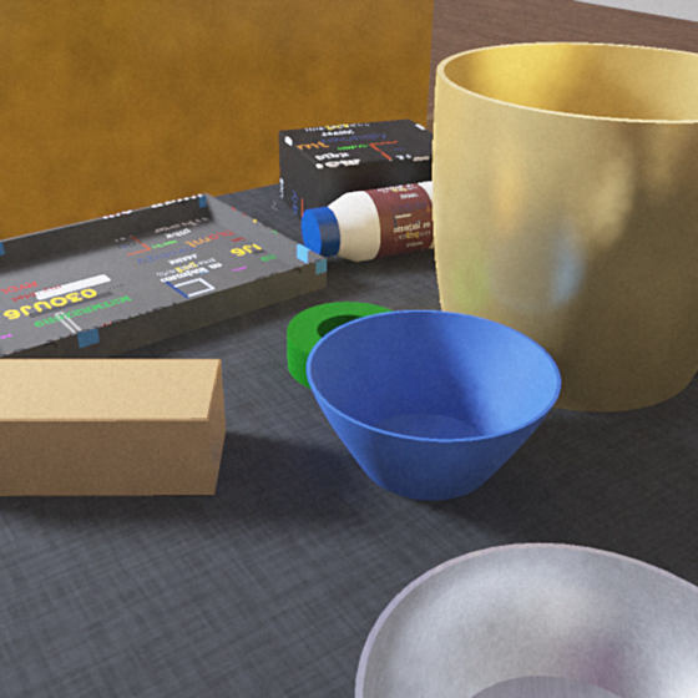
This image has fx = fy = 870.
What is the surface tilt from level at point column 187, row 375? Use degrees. 0 degrees.
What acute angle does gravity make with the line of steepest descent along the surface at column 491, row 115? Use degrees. 0 degrees.
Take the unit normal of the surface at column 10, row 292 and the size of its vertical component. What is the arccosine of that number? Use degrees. 0 degrees.
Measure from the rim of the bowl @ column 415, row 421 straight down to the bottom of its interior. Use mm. 41 millimetres.
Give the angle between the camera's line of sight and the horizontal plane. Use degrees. 30 degrees.
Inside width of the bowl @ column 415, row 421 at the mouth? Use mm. 97 millimetres.
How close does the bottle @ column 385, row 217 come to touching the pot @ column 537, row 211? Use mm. 54 millimetres.
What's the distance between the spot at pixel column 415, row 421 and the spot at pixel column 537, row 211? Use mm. 105 millimetres.
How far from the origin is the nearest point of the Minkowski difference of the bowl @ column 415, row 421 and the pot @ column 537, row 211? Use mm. 7 millimetres.
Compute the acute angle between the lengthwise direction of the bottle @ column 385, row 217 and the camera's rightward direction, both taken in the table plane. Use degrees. 25 degrees.
